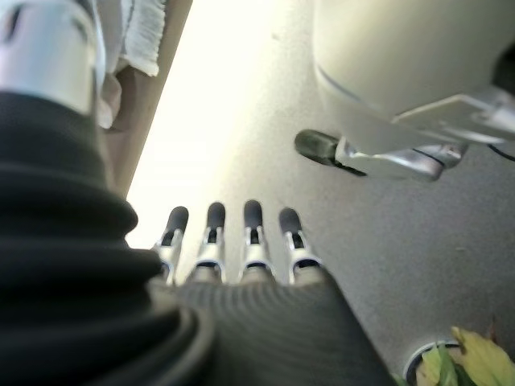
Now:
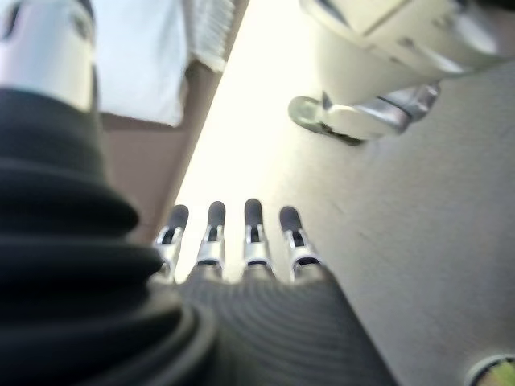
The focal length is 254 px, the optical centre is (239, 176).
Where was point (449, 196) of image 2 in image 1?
[380, 191]
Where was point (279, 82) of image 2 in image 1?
[224, 86]
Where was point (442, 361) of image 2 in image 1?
[382, 348]
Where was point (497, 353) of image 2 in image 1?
[433, 339]
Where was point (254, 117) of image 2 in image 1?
[202, 119]
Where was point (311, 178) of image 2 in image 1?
[257, 178]
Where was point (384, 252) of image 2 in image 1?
[325, 245]
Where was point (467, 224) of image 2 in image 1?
[397, 217]
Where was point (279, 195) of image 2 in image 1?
[228, 194]
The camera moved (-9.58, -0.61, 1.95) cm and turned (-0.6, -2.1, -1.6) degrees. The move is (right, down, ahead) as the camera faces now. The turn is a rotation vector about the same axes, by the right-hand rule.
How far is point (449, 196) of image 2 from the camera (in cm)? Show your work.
Same point in image 1: (380, 191)
Lens distortion: too large to triangulate
Depth by eye ≈ 52.0 cm
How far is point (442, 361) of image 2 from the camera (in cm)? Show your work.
Same point in image 1: (382, 348)
Lens distortion: too large to triangulate
Depth by eye ≈ 53.5 cm
